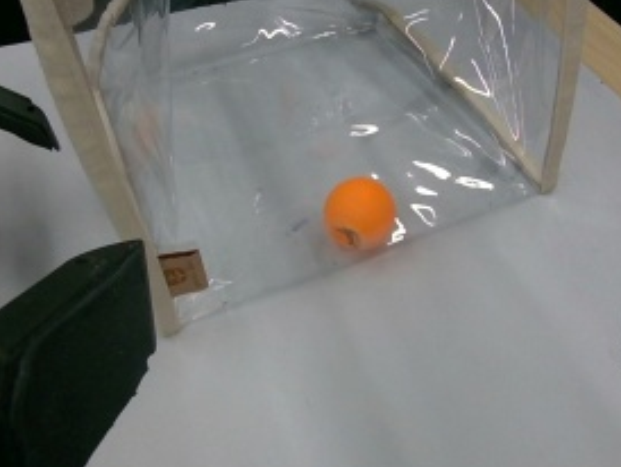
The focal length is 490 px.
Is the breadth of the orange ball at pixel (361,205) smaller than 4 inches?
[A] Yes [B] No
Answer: A
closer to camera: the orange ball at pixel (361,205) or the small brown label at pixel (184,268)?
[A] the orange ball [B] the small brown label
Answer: B
